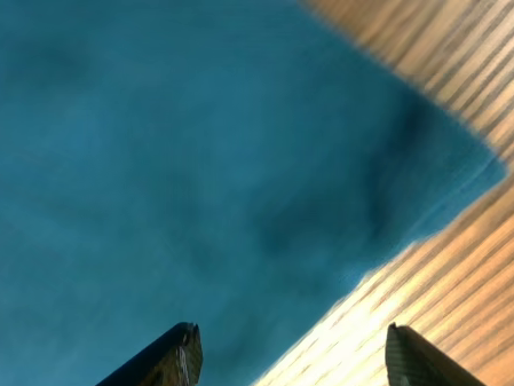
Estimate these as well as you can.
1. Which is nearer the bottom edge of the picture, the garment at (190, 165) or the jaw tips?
the jaw tips
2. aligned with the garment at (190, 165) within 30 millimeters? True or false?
false
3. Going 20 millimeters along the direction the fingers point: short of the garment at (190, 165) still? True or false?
true
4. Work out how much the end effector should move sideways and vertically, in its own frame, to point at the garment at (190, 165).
left 32 millimeters / up 35 millimeters
